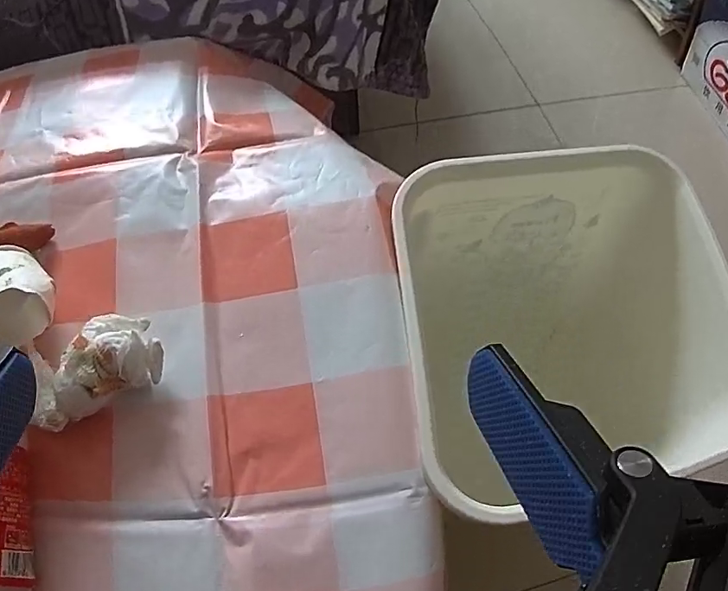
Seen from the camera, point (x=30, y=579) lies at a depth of 21 cm.
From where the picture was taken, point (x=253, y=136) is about 37 cm away.
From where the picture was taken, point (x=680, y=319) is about 35 cm away.
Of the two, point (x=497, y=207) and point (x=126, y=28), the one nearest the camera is point (x=497, y=207).
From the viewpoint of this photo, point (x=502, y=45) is 79 cm away.
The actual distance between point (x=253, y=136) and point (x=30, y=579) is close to 33 cm.
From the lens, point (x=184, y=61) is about 41 cm away.
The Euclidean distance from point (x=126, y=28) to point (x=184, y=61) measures 10 cm.
